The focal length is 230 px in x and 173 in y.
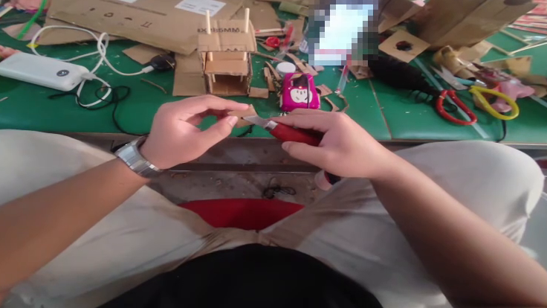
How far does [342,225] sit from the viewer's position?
0.425 metres

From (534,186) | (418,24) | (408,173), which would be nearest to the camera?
(408,173)

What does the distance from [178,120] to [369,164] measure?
0.208 metres

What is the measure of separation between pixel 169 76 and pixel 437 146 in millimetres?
506

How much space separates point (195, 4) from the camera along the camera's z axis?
0.452 meters

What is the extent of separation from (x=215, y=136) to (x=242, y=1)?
1.761 feet

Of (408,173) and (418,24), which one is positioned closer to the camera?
(408,173)

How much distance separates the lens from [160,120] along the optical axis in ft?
0.797

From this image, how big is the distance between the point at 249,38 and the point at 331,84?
23.0 centimetres

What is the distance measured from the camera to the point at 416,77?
0.442 meters

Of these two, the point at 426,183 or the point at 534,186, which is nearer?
the point at 426,183

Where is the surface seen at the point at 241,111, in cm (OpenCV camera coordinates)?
(-3.9, -6.6, 27.0)

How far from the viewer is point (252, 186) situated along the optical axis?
1.092m

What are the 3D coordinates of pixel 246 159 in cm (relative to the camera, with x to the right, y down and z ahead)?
(-13.1, 3.0, 109.7)

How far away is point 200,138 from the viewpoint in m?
0.250

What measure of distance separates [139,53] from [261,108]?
30.2cm

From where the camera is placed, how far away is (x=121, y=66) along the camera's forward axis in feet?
1.326

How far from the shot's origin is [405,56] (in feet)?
1.676

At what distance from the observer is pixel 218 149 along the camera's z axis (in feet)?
3.582

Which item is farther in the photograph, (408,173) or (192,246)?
(192,246)

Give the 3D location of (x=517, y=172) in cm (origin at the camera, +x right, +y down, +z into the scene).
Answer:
(32.5, 2.6, 36.8)

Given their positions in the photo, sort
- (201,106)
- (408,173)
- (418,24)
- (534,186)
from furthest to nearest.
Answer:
1. (418,24)
2. (534,186)
3. (408,173)
4. (201,106)

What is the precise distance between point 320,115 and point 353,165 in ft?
0.245
